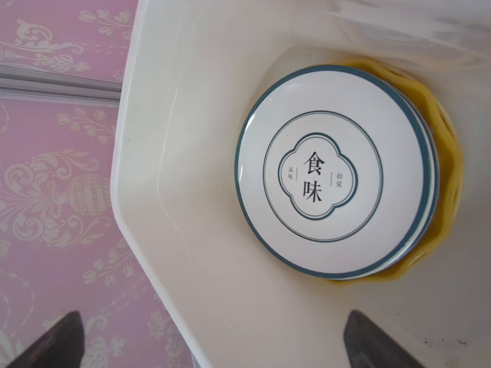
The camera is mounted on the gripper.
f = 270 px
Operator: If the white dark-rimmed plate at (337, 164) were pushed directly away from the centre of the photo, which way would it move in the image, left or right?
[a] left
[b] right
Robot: [b] right
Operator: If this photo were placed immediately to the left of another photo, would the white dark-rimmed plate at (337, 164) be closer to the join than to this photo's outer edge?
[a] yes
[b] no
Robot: [a] yes
